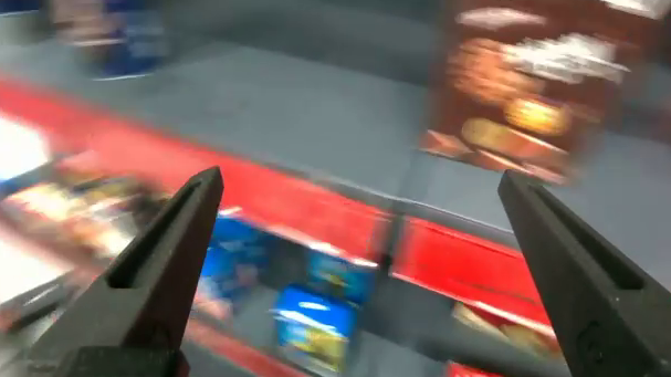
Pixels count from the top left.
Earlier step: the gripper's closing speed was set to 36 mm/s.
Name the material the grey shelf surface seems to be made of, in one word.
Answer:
Metal
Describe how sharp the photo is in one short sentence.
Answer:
The photo is quite blurry, so fine details and printed text can't be made out.
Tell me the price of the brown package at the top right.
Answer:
I can't tell its price from this photo.
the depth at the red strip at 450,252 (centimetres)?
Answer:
about 21.1 centimeters
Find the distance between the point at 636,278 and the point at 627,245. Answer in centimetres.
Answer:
about 15.8 centimeters
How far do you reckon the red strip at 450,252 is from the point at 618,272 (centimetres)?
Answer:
about 13.2 centimeters
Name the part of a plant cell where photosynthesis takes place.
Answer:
The chloroplast
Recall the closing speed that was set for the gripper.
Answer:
36 mm/s
